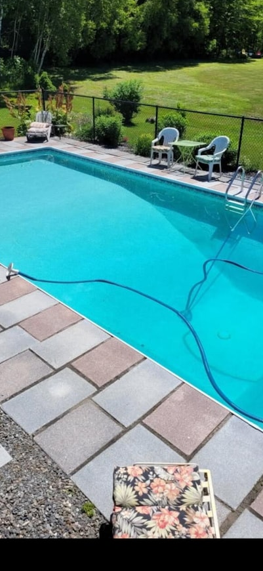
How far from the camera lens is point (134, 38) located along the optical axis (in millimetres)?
29270

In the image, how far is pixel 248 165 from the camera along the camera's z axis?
30.3ft

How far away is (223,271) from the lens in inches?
241

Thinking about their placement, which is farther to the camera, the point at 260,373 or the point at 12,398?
the point at 260,373

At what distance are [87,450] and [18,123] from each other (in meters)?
13.1

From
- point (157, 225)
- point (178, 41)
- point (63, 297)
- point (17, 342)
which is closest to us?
point (17, 342)

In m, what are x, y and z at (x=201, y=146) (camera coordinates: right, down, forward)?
(1.47, -2.92, 9.42)

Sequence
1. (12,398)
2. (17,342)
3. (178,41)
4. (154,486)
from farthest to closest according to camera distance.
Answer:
(178,41), (17,342), (12,398), (154,486)

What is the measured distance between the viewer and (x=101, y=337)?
409cm

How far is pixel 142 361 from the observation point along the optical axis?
12.5ft

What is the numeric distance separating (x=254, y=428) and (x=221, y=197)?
553 centimetres

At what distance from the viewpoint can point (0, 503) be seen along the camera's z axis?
263 cm

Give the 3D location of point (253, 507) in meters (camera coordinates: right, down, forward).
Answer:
(0.69, 1.24, 2.63)

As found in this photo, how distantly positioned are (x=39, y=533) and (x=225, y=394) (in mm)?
2005

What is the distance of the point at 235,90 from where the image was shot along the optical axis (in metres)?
24.0

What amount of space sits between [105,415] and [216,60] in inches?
1476

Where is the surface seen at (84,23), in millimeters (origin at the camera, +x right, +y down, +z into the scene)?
(-2509, -14092, 23708)

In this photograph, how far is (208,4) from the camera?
111ft

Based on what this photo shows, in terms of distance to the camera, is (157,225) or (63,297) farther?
(157,225)

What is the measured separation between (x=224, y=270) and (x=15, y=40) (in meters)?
21.7

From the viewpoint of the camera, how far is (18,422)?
3158 mm

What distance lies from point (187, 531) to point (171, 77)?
29163mm
